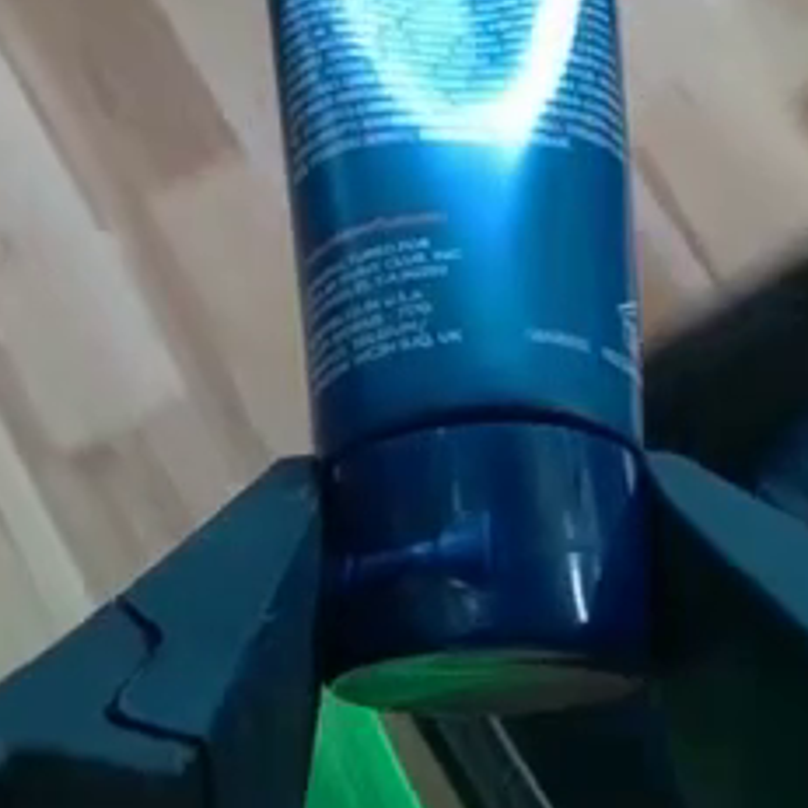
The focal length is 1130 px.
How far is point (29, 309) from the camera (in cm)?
28.6
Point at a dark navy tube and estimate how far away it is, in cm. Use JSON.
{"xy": [445, 33], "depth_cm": 11.7}
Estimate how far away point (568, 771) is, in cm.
24.5
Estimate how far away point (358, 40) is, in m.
0.118
